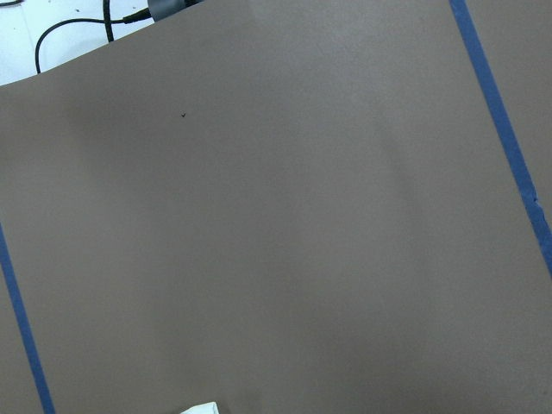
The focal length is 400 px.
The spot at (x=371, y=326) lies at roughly 11.3 inches from the camera.
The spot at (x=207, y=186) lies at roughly 12.1 inches from the camera.
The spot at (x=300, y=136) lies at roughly 11.7 inches from the camera.
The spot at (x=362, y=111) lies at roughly 11.5 inches from the camera.
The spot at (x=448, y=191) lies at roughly 11.1 inches from the camera.
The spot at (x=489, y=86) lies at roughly 11.0 inches from the camera.
